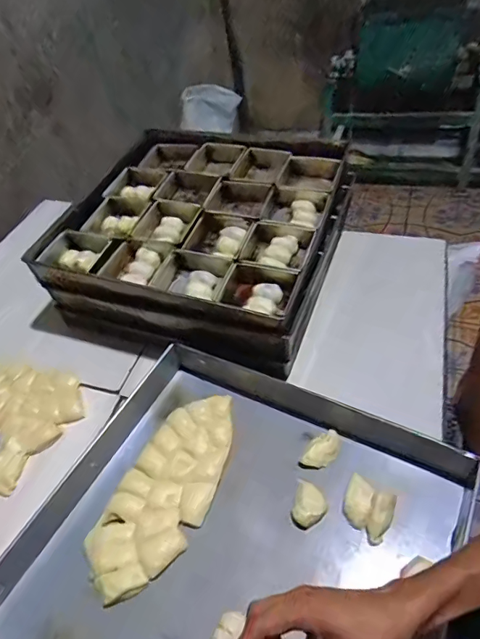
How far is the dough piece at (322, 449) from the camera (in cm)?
59.7
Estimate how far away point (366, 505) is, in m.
0.519
